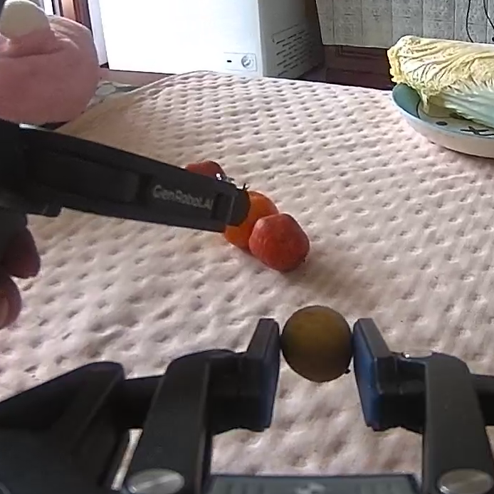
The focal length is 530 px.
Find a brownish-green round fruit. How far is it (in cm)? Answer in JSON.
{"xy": [317, 343], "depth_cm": 11.9}
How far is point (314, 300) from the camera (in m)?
0.296
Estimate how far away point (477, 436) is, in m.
0.066
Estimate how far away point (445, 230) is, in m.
0.353
